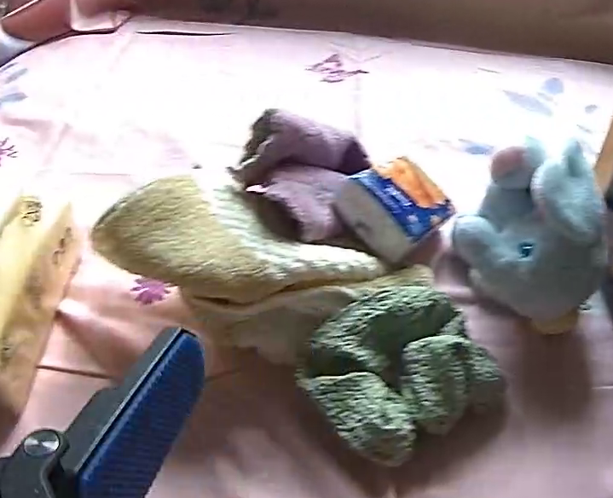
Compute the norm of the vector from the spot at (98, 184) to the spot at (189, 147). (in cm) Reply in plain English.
Roughly 8 centimetres in a straight line.
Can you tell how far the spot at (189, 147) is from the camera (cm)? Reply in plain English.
Depth: 39 centimetres.
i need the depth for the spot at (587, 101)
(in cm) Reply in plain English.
It's 46 centimetres away.
